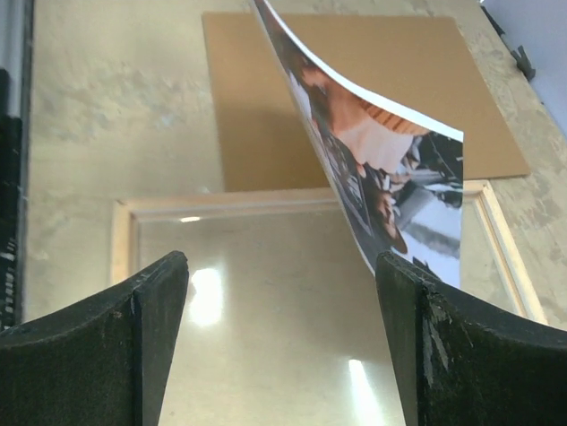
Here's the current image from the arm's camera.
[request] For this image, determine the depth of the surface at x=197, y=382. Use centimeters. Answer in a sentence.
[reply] The camera sees the surface at x=197, y=382 at a depth of 34.8 centimeters.
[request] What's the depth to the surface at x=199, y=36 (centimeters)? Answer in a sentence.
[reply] The surface at x=199, y=36 is at a depth of 53.9 centimeters.
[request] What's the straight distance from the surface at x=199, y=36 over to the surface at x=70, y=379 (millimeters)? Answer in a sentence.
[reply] Between the surface at x=199, y=36 and the surface at x=70, y=379, the distance is 550 millimeters.
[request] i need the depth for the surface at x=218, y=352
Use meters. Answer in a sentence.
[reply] Measured from the camera, the surface at x=218, y=352 is 0.362 meters away.
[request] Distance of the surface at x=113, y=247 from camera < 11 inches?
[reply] no
